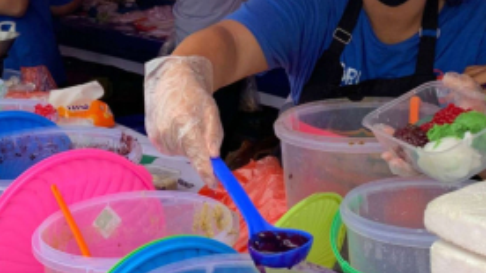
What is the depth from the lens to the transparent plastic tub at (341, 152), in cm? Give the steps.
Edges: (283, 173), (394, 174)
Physical size across the line of sight ≈ 24.4 cm
Apparent size = sqrt((394 - 283)^2 + (174 - 173)^2) = 111 px
Focal length ≈ 790 px
Depth = focal length * physical size / apparent size = 790 * 24.4 / 111 = 173.7 cm
